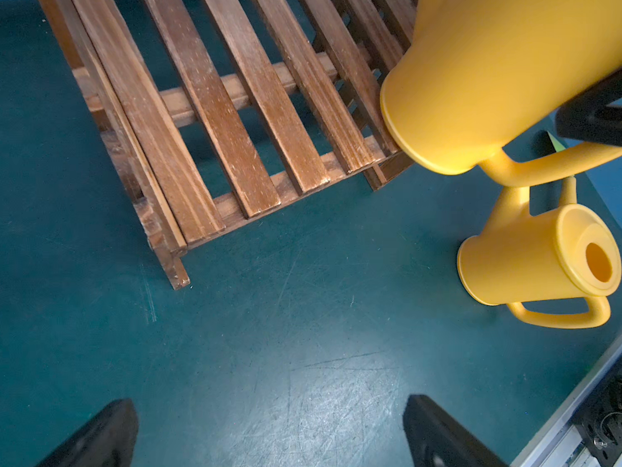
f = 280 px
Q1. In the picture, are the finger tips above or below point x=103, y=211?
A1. The finger tips appear below point x=103, y=211 in the picture.

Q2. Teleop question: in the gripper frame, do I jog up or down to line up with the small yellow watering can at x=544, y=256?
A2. You'd move down.

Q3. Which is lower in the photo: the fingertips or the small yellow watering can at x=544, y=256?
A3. The fingertips are lower in the photo.

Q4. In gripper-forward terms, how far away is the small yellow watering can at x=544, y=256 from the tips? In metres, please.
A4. Around 0.199 metres forward.

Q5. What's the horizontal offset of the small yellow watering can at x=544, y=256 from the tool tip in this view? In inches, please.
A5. That's 11.7 inches right.

